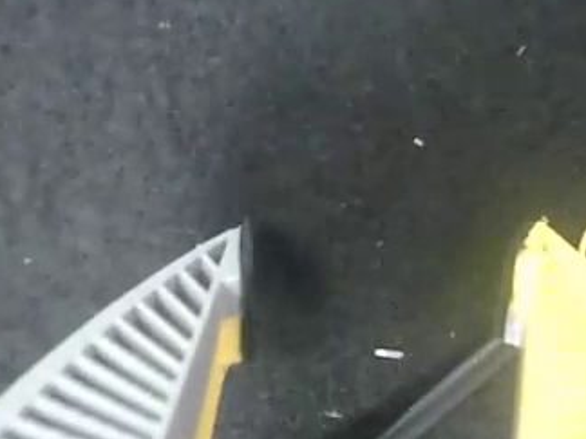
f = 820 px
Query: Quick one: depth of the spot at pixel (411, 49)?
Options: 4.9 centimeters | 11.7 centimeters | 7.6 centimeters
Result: 11.7 centimeters
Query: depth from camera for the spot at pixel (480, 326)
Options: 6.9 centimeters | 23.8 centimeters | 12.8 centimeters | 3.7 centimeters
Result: 12.8 centimeters
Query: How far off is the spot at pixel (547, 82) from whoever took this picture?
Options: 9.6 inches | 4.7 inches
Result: 4.7 inches
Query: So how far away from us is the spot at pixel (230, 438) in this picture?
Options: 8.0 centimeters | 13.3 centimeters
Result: 13.3 centimeters
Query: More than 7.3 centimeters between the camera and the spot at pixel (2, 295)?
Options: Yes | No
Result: Yes
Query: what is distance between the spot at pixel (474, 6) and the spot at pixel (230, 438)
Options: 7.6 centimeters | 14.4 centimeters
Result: 7.6 centimeters
